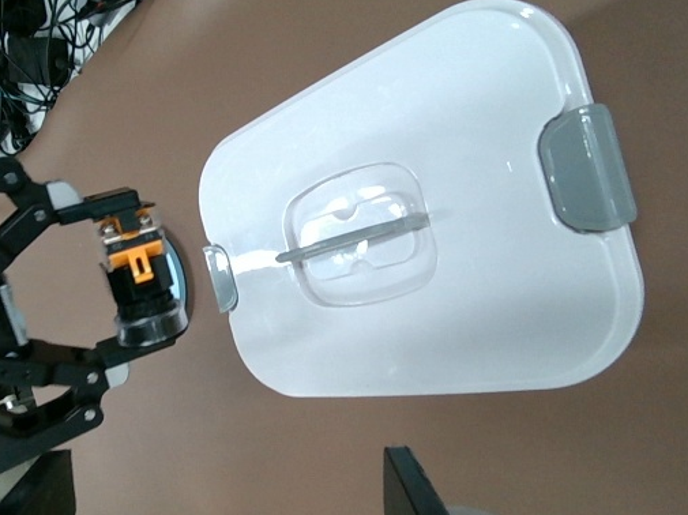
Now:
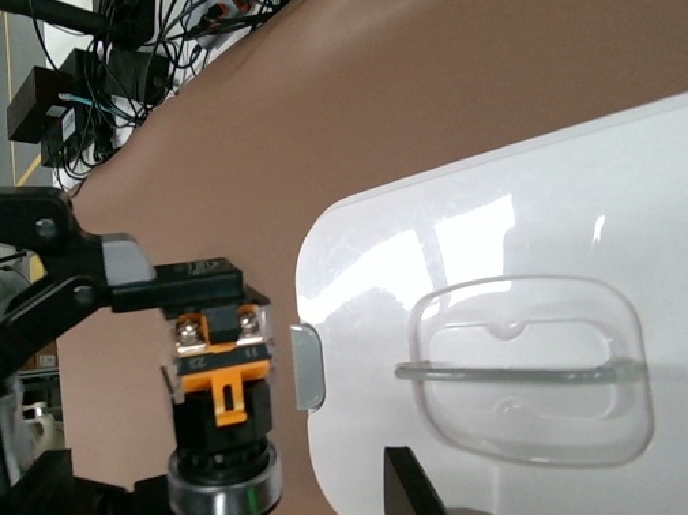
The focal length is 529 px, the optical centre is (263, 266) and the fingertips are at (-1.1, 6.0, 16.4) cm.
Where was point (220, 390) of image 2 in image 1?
[134, 261]
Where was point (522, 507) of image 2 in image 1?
[376, 334]
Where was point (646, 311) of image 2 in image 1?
[422, 177]
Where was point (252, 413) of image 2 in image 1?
[157, 273]
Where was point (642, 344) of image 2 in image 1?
[423, 200]
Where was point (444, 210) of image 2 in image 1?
[292, 133]
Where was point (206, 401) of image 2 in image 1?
[127, 269]
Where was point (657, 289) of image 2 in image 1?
[425, 161]
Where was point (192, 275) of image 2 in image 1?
[106, 197]
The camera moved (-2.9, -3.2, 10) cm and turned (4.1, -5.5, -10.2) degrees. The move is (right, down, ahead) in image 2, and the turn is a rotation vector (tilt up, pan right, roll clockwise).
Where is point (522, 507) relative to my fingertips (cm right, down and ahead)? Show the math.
In image 1: (376, 334)
Lens distortion: small
With the camera's turn undone = (376, 334) rotated by (-4.1, 5.5, 10.2) degrees = (414, 399)
Disparity in x = 414 - 522 = -108 px
Pixels from centre = 414 - 263 = 151 px
Depth = (focal length * move right - pixels from centre * move ahead) / disparity = (529 * (-2.9) - 151 * 10) / (-108) = (-1534.1 - 1510) / (-108) = -3044.1 / (-108) = 28.2 cm
Right of the camera ~ 13.9 cm
Down from the camera ~ 13.0 cm
Offset = (right, down, depth) - fingertips = (13.9, 13.0, 28.2) - (-1.1, 6.0, 16.4) = (15.0, 7.0, 11.8) cm
Is that point where the fingertips would close? no
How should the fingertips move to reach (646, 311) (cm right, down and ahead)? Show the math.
In image 1: (422, 177)
Lens distortion: small
With the camera's turn undone = (422, 177) rotated by (-4.1, 5.5, 10.2) degrees = (488, 248)
Disparity in x = 488 - 646 = -158 px
Pixels from centre = 488 - 263 = 225 px
Depth = (focal length * move right - pixels from centre * move ahead) / disparity = (529 * (-2.9) - 225 * 10) / (-158) = (-1534.1 - 2250) / (-158) = -3784.1 / (-158) = 23.9 cm
Right of the camera ~ 17.5 cm
Down from the camera ~ 2.1 cm
Offset = (right, down, depth) - fingertips = (17.5, 2.1, 23.9) - (-1.1, 6.0, 16.4) = (18.6, -3.9, 7.5) cm
Is that point where the fingertips would close? no
